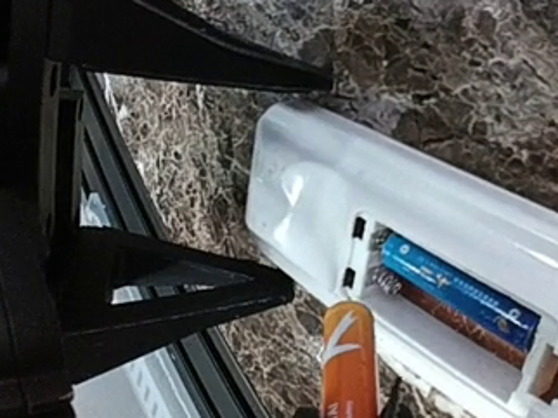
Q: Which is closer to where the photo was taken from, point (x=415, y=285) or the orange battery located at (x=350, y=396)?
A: the orange battery located at (x=350, y=396)
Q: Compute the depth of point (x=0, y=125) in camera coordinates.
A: About 12.7 centimeters from the camera.
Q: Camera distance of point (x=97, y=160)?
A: That's 35.6 centimeters.
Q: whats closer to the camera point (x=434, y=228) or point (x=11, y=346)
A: Pretty sure it's point (x=11, y=346).
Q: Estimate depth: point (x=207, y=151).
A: Maybe 23.8 centimeters.
